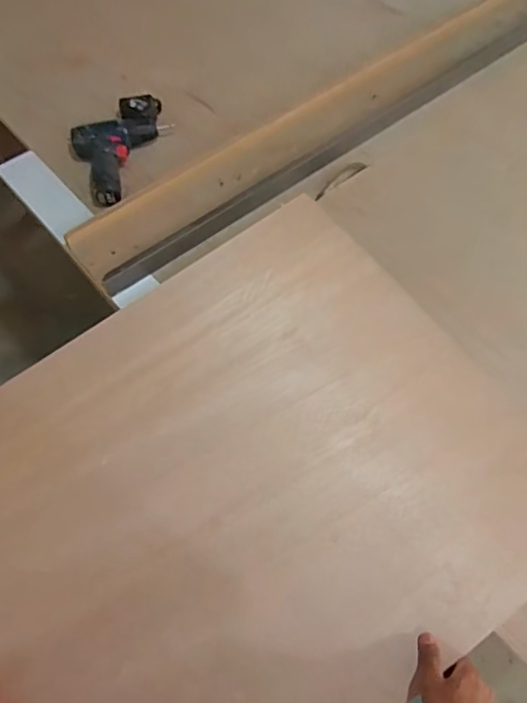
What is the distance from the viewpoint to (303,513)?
66.9 cm

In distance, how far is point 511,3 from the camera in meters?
1.28

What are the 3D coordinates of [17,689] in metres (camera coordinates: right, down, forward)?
(-0.323, 0.441, 0.580)

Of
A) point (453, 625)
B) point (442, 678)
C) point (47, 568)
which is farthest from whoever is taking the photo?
point (47, 568)

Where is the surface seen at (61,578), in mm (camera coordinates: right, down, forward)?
(-287, 322, 652)

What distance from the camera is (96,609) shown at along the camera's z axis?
0.63 metres

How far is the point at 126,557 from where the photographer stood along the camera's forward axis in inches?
25.95

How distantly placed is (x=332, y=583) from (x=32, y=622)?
0.41 meters

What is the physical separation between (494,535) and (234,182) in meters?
0.76

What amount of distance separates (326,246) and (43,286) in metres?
1.36

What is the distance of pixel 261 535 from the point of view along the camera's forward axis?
0.66m

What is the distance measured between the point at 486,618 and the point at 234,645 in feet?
1.09

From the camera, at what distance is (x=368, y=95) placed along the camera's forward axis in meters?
1.12

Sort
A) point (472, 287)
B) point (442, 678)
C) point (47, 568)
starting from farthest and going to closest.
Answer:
point (472, 287) → point (47, 568) → point (442, 678)

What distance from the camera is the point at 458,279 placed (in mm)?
1017

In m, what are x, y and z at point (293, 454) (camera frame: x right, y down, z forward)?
(0.045, 0.154, 0.710)

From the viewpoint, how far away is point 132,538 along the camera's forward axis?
0.67 meters

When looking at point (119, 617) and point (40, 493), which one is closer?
point (119, 617)

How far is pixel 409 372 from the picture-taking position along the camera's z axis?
29.87 inches

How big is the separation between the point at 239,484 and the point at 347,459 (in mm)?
162

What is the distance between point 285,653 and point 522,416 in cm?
48.6

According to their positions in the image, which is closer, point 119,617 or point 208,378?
point 119,617

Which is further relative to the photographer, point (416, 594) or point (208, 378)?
point (208, 378)
